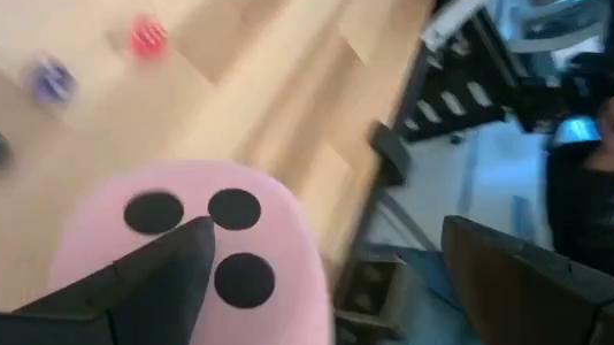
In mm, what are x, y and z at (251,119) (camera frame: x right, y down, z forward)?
(-34, -33, 227)

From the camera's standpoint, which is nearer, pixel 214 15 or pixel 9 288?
pixel 9 288

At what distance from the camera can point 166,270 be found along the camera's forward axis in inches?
2.96

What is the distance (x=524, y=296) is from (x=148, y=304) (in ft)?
0.24

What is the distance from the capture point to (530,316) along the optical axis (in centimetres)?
7.4

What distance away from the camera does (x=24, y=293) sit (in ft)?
0.47

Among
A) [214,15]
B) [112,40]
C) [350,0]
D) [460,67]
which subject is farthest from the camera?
[460,67]

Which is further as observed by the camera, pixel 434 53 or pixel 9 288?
pixel 434 53

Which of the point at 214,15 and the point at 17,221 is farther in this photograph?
the point at 214,15

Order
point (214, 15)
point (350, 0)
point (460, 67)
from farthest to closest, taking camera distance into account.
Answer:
point (460, 67) > point (350, 0) > point (214, 15)

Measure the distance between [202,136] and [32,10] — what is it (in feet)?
0.31

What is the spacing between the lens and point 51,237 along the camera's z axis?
15.1cm

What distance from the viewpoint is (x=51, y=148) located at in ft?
0.52

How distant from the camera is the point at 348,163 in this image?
0.28m

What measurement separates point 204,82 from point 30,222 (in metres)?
0.11

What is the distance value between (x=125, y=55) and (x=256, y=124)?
8.1 centimetres

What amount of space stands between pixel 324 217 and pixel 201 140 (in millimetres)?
96

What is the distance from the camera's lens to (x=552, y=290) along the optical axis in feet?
0.23

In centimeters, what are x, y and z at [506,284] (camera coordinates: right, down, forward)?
(4.3, 2.4, 8.1)

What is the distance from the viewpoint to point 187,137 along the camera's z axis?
0.20m

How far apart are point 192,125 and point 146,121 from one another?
2.4 centimetres

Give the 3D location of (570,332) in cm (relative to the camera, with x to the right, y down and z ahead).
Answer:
(4.6, 2.8, 6.5)

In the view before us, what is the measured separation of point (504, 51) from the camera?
20.35 inches
